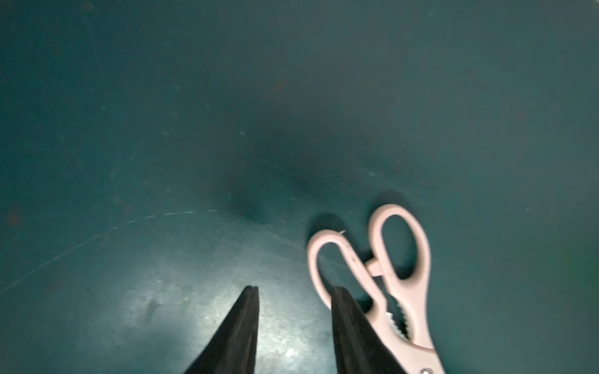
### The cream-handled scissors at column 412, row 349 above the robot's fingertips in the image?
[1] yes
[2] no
2

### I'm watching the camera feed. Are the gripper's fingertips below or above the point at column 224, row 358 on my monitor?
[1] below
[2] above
2

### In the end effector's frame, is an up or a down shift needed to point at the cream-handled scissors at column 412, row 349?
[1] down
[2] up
1

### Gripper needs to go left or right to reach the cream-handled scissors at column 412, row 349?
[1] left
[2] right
2

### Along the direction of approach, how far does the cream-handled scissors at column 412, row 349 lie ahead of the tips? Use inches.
0.6 inches.

